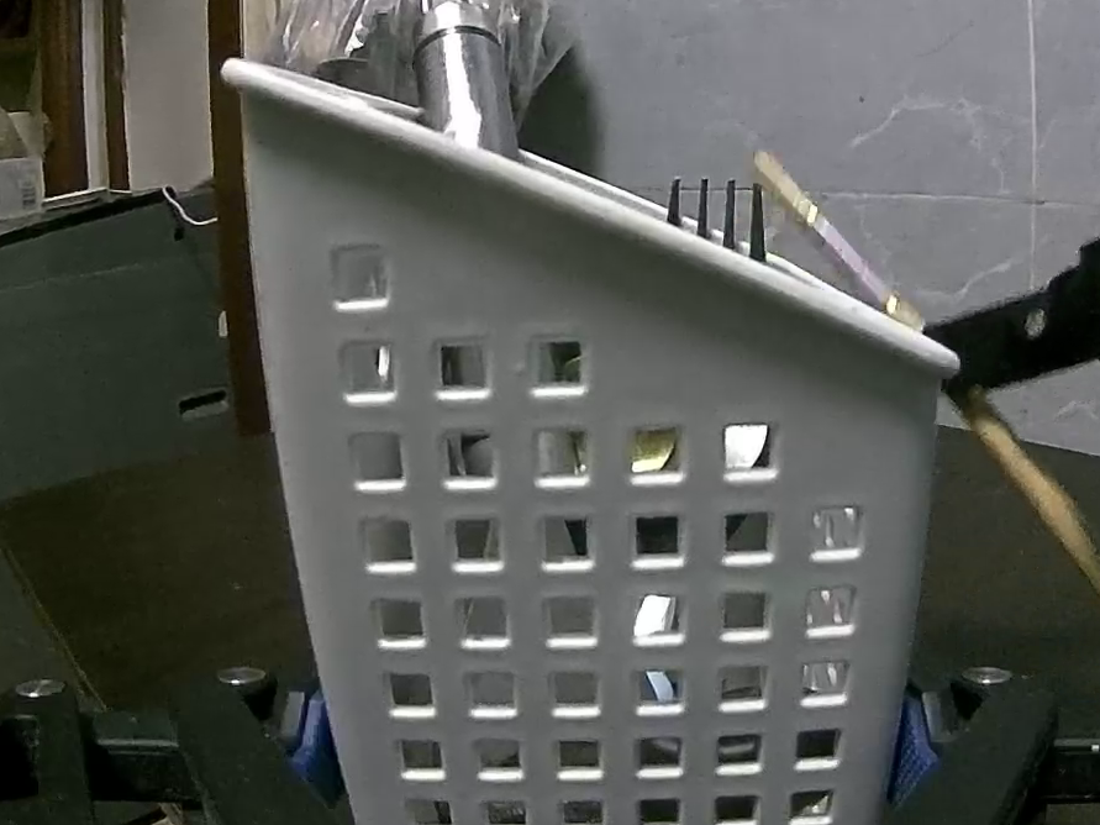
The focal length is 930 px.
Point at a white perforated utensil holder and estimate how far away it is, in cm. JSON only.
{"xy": [608, 476], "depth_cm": 8.9}
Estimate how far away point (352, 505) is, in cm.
9.0
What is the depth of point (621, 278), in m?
0.083
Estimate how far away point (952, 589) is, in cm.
34.6
